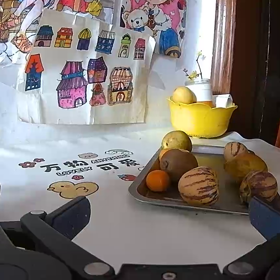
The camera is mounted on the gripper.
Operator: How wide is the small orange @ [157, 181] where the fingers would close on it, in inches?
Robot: 1.4 inches
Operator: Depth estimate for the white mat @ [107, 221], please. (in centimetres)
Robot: 25.5 centimetres
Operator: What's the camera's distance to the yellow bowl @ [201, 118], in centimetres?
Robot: 65.5 centimetres
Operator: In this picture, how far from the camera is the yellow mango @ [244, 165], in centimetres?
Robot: 36.1 centimetres
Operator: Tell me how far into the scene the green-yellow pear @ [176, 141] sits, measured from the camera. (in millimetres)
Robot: 490 millimetres
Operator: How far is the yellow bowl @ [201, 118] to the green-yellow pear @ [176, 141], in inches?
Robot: 7.5 inches
